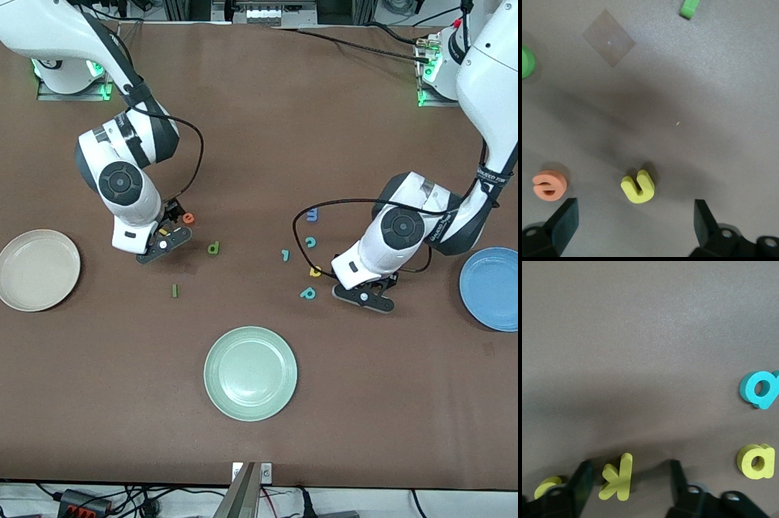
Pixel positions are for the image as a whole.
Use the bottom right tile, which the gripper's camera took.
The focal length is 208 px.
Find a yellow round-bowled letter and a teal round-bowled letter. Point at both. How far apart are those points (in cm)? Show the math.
Yellow round-bowled letter: at (756, 460), depth ~ 15.7 cm
Teal round-bowled letter: at (763, 388), depth ~ 14.8 cm
Gap in the image plane ~ 5.5 cm
Depth gap = 15.7 - 14.8 = 0.9 cm
Straight-line distance = sqrt(gap in the image plane**2 + depth gap**2) = sqrt(5.5**2 + 0.9**2) = 5.6 cm
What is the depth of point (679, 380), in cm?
14.6
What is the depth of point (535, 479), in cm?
15.1
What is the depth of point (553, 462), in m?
0.150
